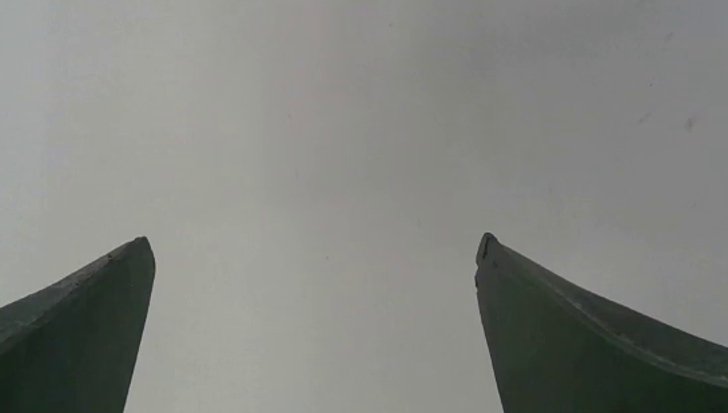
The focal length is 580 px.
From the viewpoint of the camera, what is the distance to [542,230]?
25.6 centimetres

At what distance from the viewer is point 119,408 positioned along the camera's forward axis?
12.3 centimetres

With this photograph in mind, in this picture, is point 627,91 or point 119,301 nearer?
point 119,301

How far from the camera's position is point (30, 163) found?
35.0 cm

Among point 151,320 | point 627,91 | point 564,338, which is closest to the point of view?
point 564,338

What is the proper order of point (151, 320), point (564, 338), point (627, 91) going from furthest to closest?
point (151, 320) → point (627, 91) → point (564, 338)

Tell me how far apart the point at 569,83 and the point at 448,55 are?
0.058 meters

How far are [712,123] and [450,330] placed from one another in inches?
5.43

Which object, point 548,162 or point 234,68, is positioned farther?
point 234,68

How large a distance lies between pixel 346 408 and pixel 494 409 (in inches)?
2.58

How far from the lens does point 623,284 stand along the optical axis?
24.3 centimetres

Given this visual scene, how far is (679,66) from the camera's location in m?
0.253

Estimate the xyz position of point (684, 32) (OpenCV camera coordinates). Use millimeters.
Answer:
(137, -75, 255)

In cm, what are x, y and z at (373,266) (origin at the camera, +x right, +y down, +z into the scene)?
(0.4, 2.8, 27.5)

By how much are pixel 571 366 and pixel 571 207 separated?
168 mm

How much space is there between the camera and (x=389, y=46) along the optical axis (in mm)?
294

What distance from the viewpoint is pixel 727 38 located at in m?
0.250

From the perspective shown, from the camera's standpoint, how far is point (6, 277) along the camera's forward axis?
0.339 meters

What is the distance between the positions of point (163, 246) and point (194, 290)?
0.106ft

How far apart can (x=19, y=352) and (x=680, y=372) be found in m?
0.089

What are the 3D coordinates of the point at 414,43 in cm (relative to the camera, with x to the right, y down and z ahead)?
(2.5, -8.2, 29.0)

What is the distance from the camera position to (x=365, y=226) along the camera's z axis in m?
0.280

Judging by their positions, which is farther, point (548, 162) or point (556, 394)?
point (548, 162)
